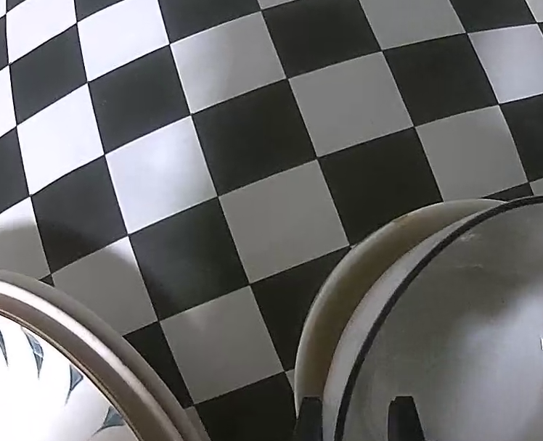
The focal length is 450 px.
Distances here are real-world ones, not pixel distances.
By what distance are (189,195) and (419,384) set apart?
11.8 cm

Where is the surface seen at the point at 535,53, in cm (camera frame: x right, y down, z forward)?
(12.4, -8.9, 18.5)

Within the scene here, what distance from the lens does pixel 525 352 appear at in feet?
0.41

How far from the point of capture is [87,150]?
0.19 metres

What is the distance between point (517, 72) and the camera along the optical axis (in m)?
0.18

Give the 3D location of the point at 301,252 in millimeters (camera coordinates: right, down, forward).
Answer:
(12, 13, 184)

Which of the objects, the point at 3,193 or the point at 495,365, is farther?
the point at 3,193

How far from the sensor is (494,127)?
18.3 cm

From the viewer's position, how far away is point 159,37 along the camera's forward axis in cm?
19.7

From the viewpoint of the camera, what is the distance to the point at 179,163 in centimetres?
19.0

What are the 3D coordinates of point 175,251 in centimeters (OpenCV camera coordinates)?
(-4.1, 1.2, 18.7)

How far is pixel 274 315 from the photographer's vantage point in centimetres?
18.2

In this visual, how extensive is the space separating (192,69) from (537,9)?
174mm

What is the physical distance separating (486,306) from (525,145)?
95mm

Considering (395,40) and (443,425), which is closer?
(443,425)

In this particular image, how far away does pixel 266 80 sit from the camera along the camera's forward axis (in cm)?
19.1

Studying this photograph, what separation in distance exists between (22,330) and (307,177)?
0.13 meters

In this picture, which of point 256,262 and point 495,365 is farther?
point 256,262

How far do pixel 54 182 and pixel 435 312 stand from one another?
173 millimetres

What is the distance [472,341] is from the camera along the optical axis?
130 millimetres
